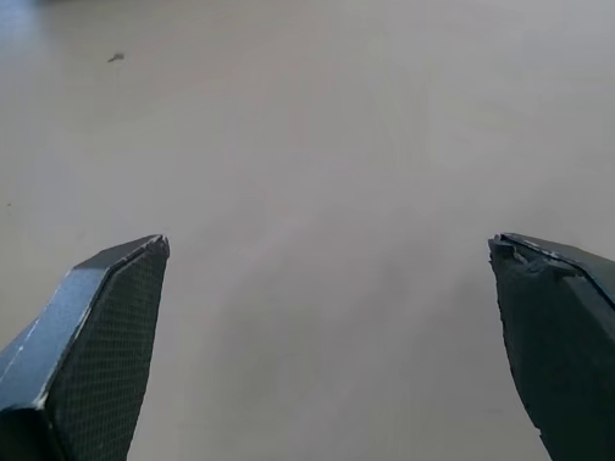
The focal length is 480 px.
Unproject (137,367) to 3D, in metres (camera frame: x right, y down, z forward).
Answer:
(-0.029, 0.023, 0.080)

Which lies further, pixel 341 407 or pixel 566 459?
pixel 341 407

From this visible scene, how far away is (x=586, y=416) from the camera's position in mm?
70

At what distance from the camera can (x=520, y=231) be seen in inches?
5.75

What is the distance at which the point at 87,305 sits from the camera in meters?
0.066

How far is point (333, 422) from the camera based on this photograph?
0.117 meters

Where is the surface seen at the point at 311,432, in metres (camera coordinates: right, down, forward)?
(0.001, 0.048, 0.116)

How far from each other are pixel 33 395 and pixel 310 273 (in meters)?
0.104

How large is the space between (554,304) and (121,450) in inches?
2.78

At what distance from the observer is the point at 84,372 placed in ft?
0.204

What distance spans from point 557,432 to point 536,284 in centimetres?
2.3

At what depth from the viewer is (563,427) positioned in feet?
0.249

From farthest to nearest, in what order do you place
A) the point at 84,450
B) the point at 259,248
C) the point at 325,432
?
the point at 259,248
the point at 325,432
the point at 84,450

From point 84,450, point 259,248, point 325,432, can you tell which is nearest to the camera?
point 84,450

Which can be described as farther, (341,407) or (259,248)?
(259,248)

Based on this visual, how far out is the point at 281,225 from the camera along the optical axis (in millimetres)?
167

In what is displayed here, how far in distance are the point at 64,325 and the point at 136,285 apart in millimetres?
20

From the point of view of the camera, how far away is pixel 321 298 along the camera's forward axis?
0.481 ft

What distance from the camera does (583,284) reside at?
73 millimetres

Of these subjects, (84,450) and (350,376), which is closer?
(84,450)

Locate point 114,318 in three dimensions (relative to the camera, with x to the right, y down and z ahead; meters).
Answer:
(-0.029, 0.013, 0.071)

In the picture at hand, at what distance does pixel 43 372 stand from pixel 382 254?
111mm
